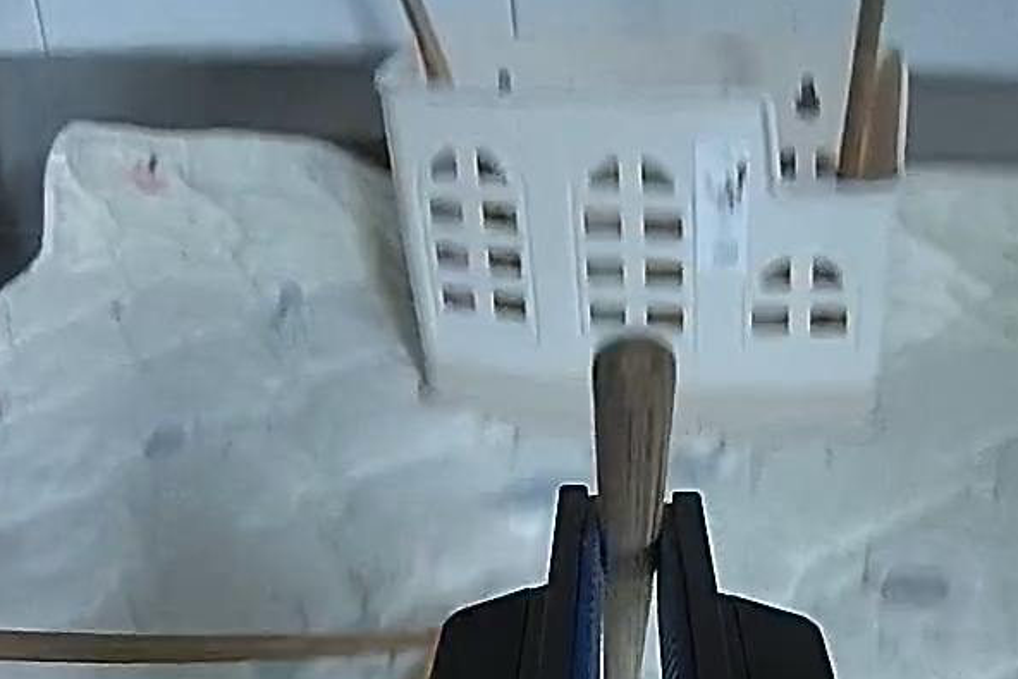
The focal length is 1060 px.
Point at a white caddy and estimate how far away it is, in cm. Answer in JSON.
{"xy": [637, 258], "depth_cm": 38.7}
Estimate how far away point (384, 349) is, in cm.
48.2
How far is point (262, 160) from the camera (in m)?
0.540
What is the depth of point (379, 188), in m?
0.519
